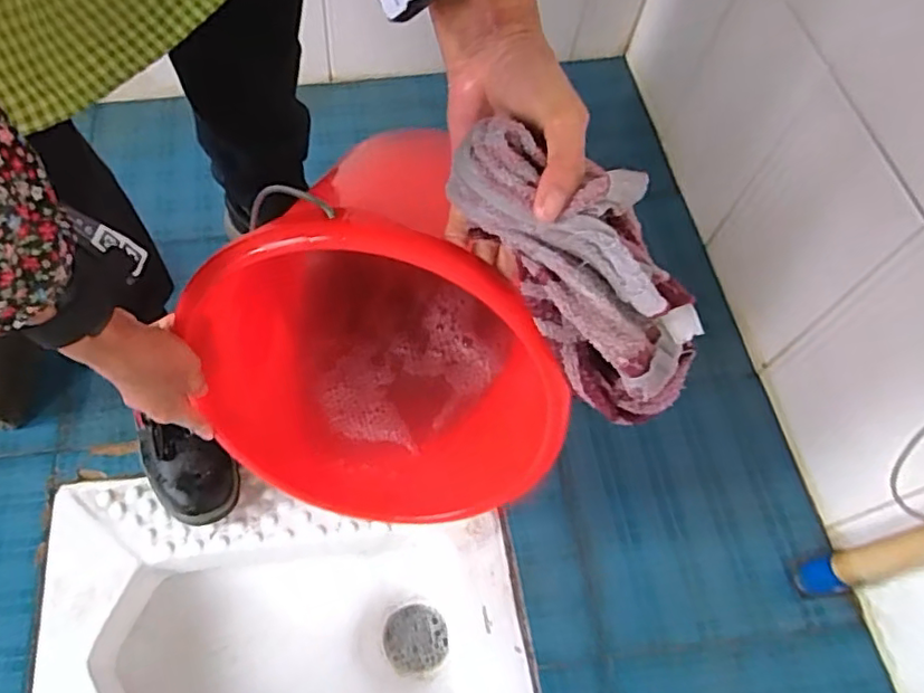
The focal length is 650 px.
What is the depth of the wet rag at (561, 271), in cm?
36.2
